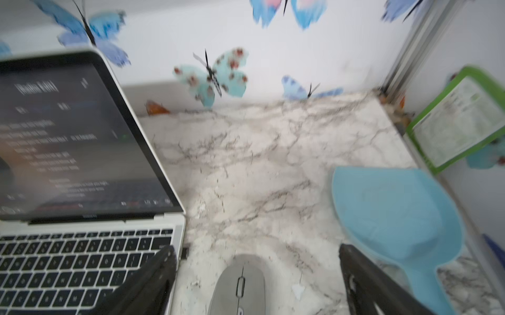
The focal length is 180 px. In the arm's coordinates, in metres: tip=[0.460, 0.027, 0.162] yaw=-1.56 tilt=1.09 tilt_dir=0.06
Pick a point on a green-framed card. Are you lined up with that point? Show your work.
Green-framed card: pixel (458, 119)
Spot straight below the gripper: (269, 278)
Error right in the image ≈ 0.306 m
Error up in the image ≈ 0.196 m
Image right, in the arm's axes = (cos(yaw), sin(yaw)) = (cos(-1.56), sin(-1.56)) = (0.011, -1.000)
Image up, in the arm's axes = (-sin(yaw), cos(yaw)) = (1.000, 0.011)
Move = error right × image right + error up × image up = 0.306 × (0.011, -1.000) + 0.196 × (1.000, 0.011) = (0.199, -0.304) m
Target = tip + move = (0.460, 0.027) + (0.199, -0.304) = (0.659, -0.277) m
Length of the move = √(0.199² + (-0.304)²) = 0.363 m
Lined up (within 0.02 m)? 0.363 ≥ 0.02, so no
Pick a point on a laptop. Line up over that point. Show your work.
Laptop: pixel (82, 259)
Spot straight below the gripper: (269, 278)
Error right in the image ≈ -0.254 m
Error up in the image ≈ 0.018 m
Image right, in the arm's axes = (cos(yaw), sin(yaw)) = (cos(-1.56), sin(-1.56)) = (0.011, -1.000)
Image up, in the arm's axes = (-sin(yaw), cos(yaw)) = (1.000, 0.011)
Move = error right × image right + error up × image up = -0.254 × (0.011, -1.000) + 0.018 × (1.000, 0.011) = (0.015, 0.254) m
Target = tip + move = (0.460, 0.027) + (0.015, 0.254) = (0.475, 0.281) m
Length of the move = √(0.015² + 0.254²) = 0.254 m
Lined up before the move (within 0.02 m)? 0.254 ≥ 0.02, so no
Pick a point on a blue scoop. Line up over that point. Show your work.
Blue scoop: pixel (396, 212)
Spot straight below the gripper: (269, 278)
Error right in the image ≈ 0.169 m
Error up in the image ≈ 0.068 m
Image right, in the arm's axes = (cos(yaw), sin(yaw)) = (cos(-1.56), sin(-1.56)) = (0.011, -1.000)
Image up, in the arm's axes = (-sin(yaw), cos(yaw)) = (1.000, 0.011)
Move = error right × image right + error up × image up = 0.169 × (0.011, -1.000) + 0.068 × (1.000, 0.011) = (0.070, -0.168) m
Target = tip + move = (0.460, 0.027) + (0.070, -0.168) = (0.530, -0.141) m
Length of the move = √(0.070² + (-0.168)²) = 0.182 m
Lined up before the move (within 0.02 m)? 0.182 ≥ 0.02, so no
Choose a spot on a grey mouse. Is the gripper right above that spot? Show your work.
Grey mouse: pixel (241, 285)
Spot straight below the gripper: (269, 278)
Error right in the image ≈ -0.031 m
Error up in the image ≈ -0.008 m
Image right, in the arm's axes = (cos(yaw), sin(yaw)) = (cos(-1.56), sin(-1.56)) = (0.011, -1.000)
Image up, in the arm's axes = (-sin(yaw), cos(yaw)) = (1.000, 0.011)
Move = error right × image right + error up × image up = -0.031 × (0.011, -1.000) + (-0.008) × (1.000, 0.011) = (-0.008, 0.031) m
Target = tip + move = (0.460, 0.027) + (-0.008, 0.031) = (0.452, 0.058) m
Length of the move = √((-0.008)² + 0.031²) = 0.032 m
Lined up (within 0.02 m)? 0.032 ≥ 0.02, so no
